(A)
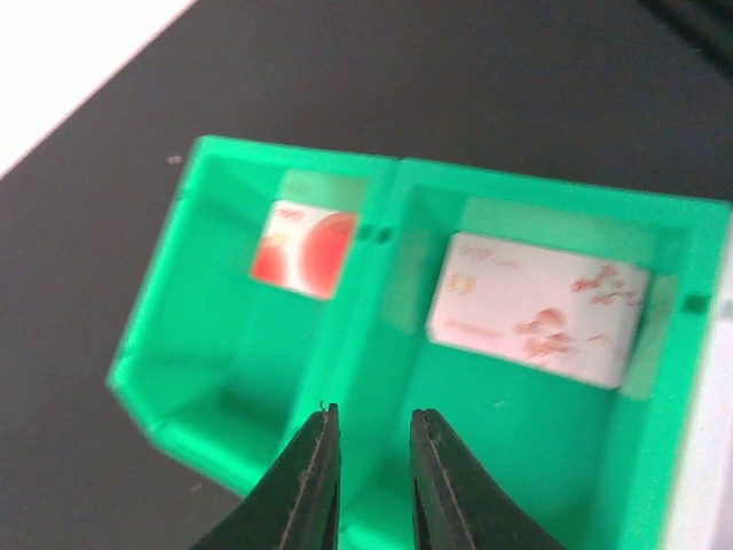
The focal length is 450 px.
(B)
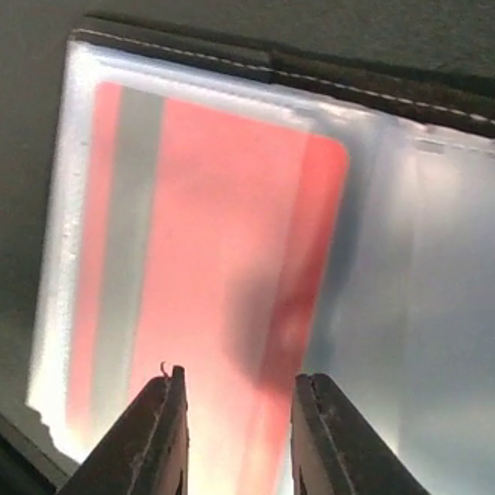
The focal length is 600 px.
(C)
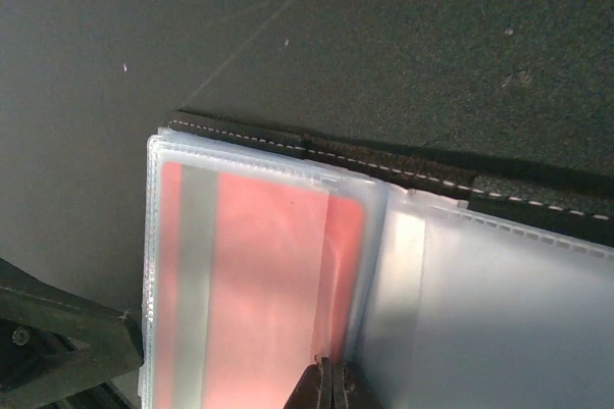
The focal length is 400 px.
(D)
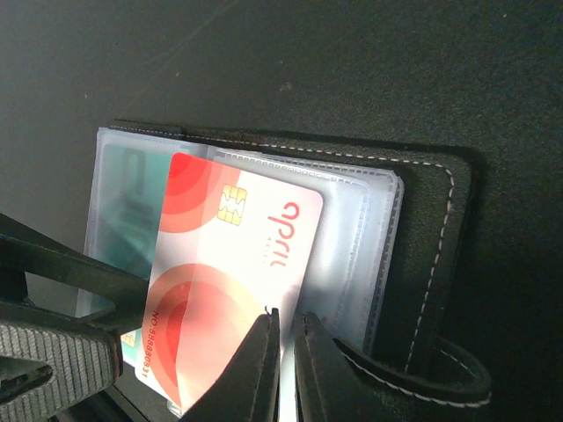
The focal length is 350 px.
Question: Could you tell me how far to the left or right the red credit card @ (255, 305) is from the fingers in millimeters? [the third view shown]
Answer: 22 to the left

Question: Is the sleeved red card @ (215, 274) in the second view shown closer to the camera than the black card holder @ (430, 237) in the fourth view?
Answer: No

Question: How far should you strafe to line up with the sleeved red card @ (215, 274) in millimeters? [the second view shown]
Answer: 4 to the left

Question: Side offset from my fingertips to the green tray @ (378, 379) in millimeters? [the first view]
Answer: 3 to the right

